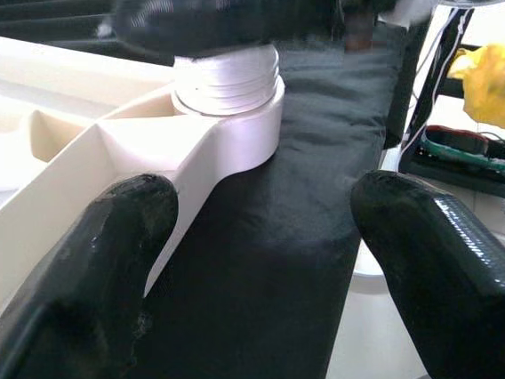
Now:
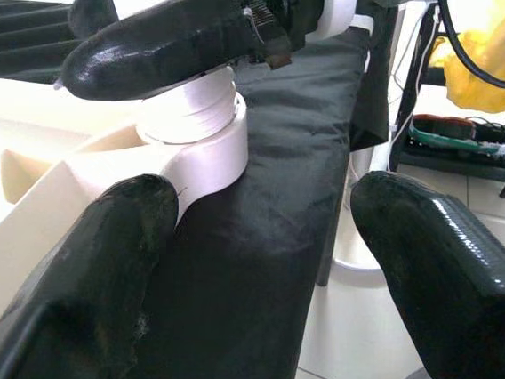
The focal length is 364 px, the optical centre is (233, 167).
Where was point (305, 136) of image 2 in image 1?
[343, 126]
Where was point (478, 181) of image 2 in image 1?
[486, 197]
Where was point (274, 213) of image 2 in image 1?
[312, 197]
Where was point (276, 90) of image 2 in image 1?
[312, 79]
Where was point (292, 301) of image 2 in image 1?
[332, 284]
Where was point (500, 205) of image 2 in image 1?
out of view
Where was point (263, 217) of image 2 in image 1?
[301, 201]
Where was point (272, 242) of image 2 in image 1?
[310, 225]
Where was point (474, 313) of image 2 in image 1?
on the gripper
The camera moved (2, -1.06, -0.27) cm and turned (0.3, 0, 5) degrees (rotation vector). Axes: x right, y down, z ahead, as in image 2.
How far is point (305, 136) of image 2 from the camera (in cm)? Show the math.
Match in image 1: (343, 126)
Lens distortion: small
Without the rotation = (343, 126) rotated by (-0.3, 0, -5) degrees = (339, 119)
Parallax in x = 339 - 305 = 34 px
Pixels from centre = 339 - 233 = 106 px
Depth = (focal length * move right - pixels from centre * move ahead) / parallax = (364 * 2 - 106 * (-0.27)) / 34 = (728 - (-28.62)) / 34 = 756.62 / 34 = 22.3 cm
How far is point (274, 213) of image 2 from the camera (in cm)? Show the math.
Match in image 1: (312, 197)
Lens distortion: small
Without the rotation = (312, 197) rotated by (-0.3, 0, -5) degrees = (314, 192)
Parallax in x = 314 - 274 = 40 px
Pixels from centre = 314 - 233 = 81 px
Depth = (focal length * move right - pixels from centre * move ahead) / parallax = (364 * 2 - 81 * (-0.27)) / 40 = (728 - (-21.87)) / 40 = 749.87 / 40 = 18.7 cm
